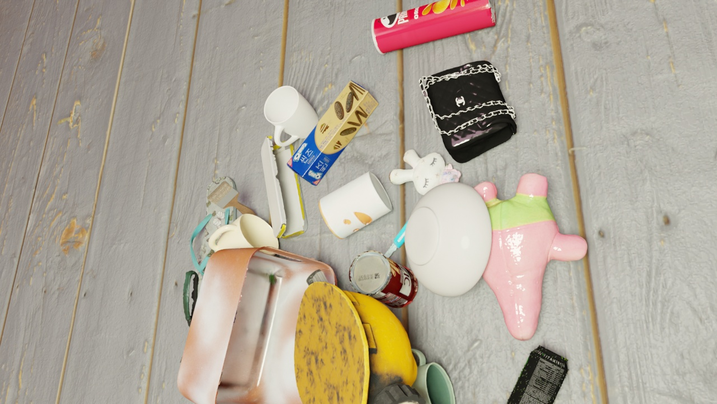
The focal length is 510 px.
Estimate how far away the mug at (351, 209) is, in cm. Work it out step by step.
Edges: (325, 224), (385, 189)
True size ≈ 12.2 cm
Apparent size = √((385 − 325)² + (224 − 189)²) = 69 px
Distance = focal length × true size / apparent size = 510 × 12.2 / 69 = 90.2 cm
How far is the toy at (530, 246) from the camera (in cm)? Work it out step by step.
Edges: (528, 173), (528, 340)
True size ≈ 24.4 cm
Apparent size = 340 − 173 = 167 px
Distance = focal length × true size / apparent size = 510 × 24.4 / 167 = 74.5 cm
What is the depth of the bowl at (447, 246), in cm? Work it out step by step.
Edges: (447, 183), (447, 296)
True size ≈ 17.2 cm
Apparent size = 296 − 183 = 113 px
Distance = focal length × true size / apparent size = 510 × 17.2 / 113 = 77.6 cm
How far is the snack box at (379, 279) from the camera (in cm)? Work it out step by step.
Edges: (351, 263), (416, 295)
True size ≈ 11.5 cm
Apparent size = √((416 − 351)² + (295 − 263)²) = 72 px
Distance = focal length × true size / apparent size = 510 × 11.5 / 72 = 81.5 cm
